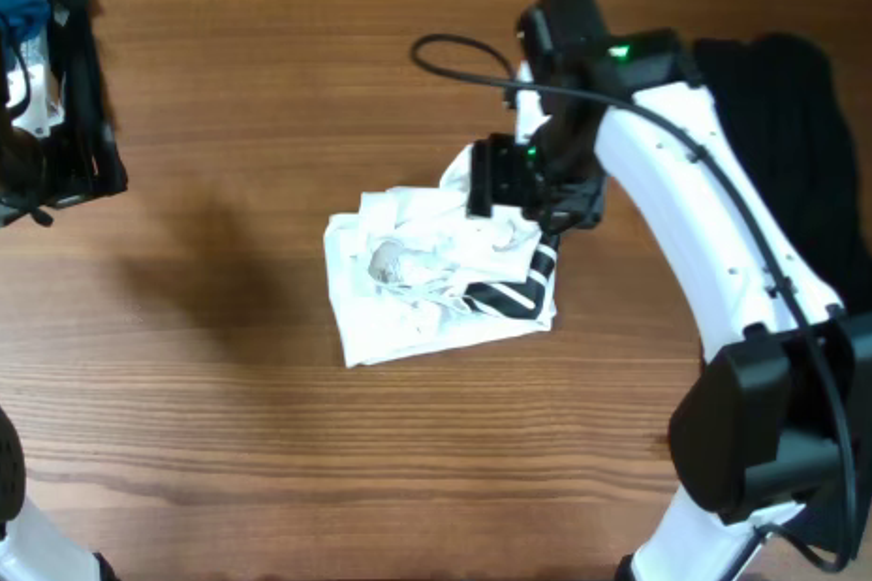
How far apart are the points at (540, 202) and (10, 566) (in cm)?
48.7
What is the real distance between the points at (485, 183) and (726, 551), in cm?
34.4
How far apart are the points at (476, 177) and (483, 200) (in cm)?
2.0
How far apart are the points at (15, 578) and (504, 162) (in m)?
0.491
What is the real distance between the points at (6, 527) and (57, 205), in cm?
33.7
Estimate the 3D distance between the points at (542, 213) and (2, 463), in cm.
46.5
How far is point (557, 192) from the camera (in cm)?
69.7
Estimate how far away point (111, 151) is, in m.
0.769
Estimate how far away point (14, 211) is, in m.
0.759
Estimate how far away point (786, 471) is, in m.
0.478
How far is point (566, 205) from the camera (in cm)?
72.4
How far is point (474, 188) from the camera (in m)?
0.737
